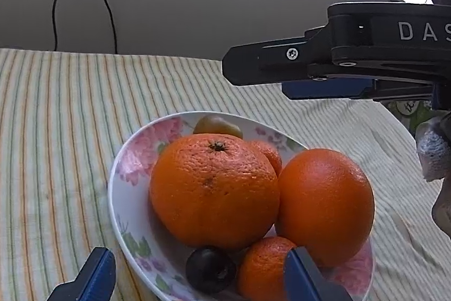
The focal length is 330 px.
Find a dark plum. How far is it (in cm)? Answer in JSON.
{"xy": [210, 269], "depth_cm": 15.1}
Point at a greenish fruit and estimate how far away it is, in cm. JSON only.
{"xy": [218, 125], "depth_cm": 21.8}
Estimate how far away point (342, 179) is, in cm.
17.1
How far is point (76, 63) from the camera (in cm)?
29.5
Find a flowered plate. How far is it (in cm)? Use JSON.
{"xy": [132, 240], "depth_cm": 15.2}
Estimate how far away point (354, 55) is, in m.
0.091
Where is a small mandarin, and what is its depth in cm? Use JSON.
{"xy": [262, 272], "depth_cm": 15.0}
